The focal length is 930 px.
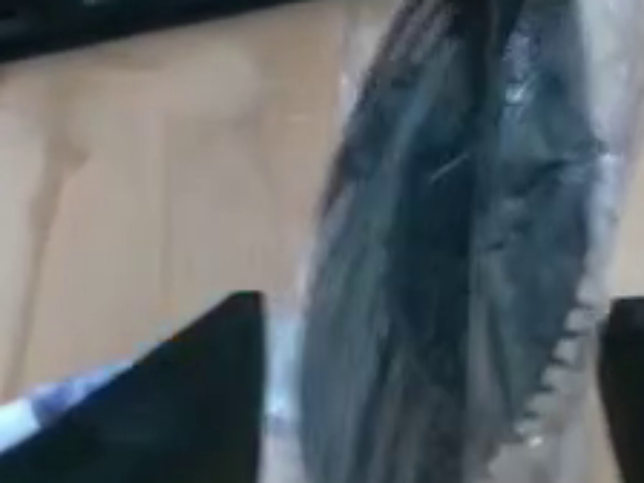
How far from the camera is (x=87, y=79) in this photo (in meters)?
0.507

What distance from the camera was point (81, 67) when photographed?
52.6 centimetres

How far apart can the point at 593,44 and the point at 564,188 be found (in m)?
0.018

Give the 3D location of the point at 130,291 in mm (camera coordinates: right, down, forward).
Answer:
(-67, 17, 335)

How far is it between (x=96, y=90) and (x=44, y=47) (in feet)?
0.261

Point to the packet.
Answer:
[464, 222]

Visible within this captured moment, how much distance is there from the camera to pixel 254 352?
0.305ft

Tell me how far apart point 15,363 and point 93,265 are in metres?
0.053

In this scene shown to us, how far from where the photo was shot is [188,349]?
3.54 inches

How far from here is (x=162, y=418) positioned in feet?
0.247

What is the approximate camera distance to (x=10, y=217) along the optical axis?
0.395 meters

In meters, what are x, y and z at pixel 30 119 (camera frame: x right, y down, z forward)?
(-0.148, -0.063, 0.475)

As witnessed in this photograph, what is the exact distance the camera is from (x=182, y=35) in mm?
540

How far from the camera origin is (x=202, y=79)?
482 mm
